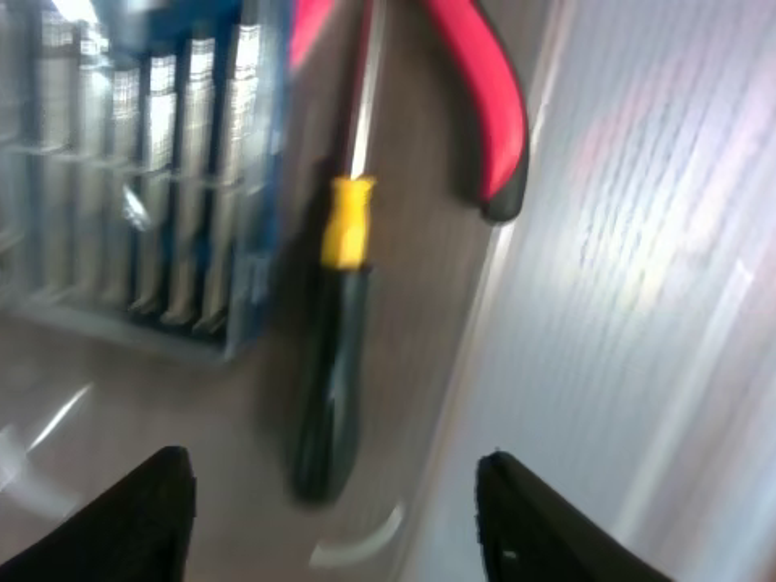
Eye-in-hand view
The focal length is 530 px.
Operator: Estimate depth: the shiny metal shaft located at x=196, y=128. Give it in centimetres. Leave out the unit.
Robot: 14
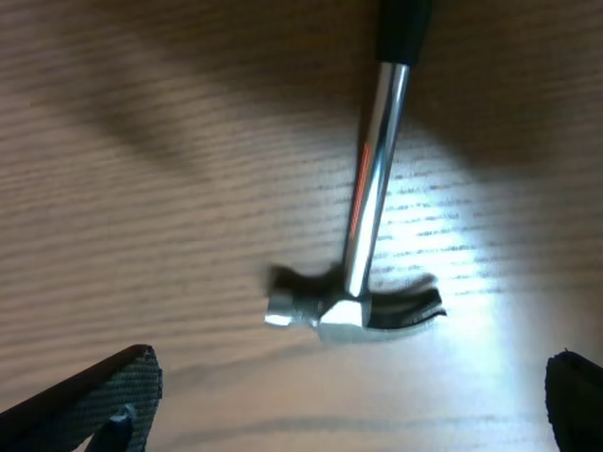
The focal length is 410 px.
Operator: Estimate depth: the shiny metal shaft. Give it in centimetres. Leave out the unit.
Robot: 12
